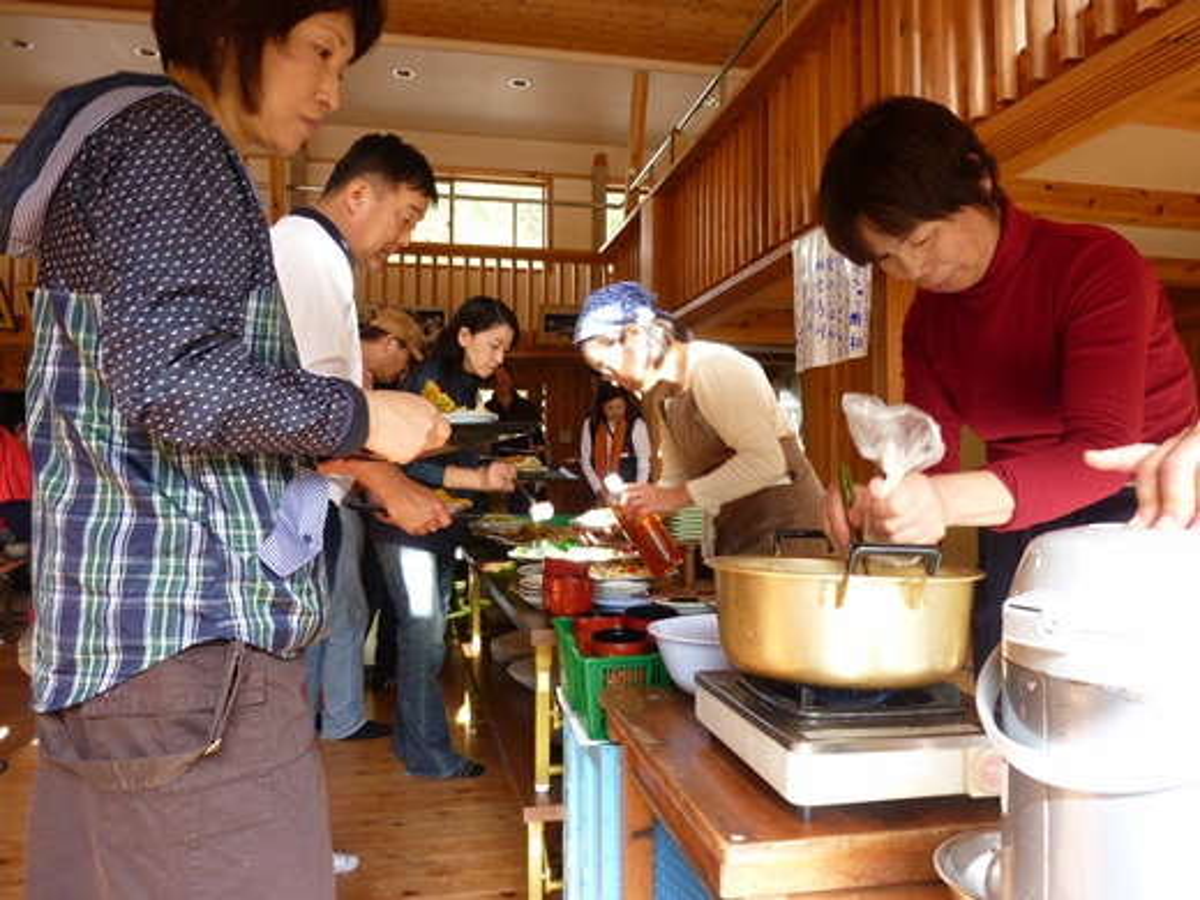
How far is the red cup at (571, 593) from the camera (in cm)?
192.2
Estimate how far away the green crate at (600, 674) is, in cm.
159.0
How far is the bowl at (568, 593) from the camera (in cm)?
192.2
